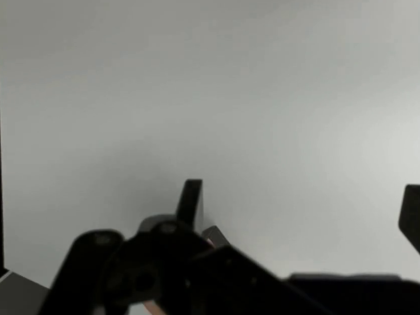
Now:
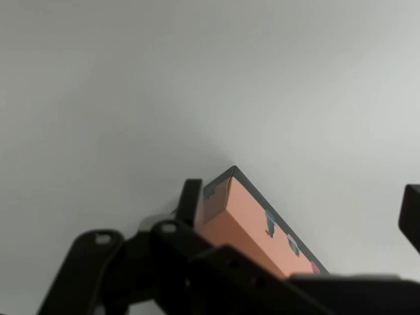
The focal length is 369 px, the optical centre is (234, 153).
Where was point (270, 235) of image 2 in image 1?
hidden
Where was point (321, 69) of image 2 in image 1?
[279, 171]
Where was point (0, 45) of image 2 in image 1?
[60, 122]
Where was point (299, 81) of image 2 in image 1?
[263, 177]
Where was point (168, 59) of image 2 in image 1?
[170, 148]
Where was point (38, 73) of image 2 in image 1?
[83, 144]
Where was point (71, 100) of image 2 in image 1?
[104, 164]
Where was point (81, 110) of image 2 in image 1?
[110, 171]
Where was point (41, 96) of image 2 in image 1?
[84, 158]
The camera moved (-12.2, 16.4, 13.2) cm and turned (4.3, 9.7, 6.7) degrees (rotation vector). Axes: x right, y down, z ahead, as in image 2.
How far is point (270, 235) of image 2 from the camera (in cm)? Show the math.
Match in image 1: hidden, so can't triangulate
Depth ≈ 41.2 cm
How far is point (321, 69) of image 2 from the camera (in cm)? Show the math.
Match in image 1: (279, 171)
Lens distortion: small
With the camera's turn undone = (279, 171) rotated by (-4.3, -9.7, -6.7) degrees = (220, 197)
Disparity in y = 197 - 69 = 128 px
Pixels from centre = 197 - 153 = 44 px
Depth = (focal length * move down - pixels from centre * move ahead) / disparity = (369 * 16.4 - 44 * 13.2) / 128 = (6051.6 - 580.8) / 128 = 5470.8 / 128 = 42.7 cm
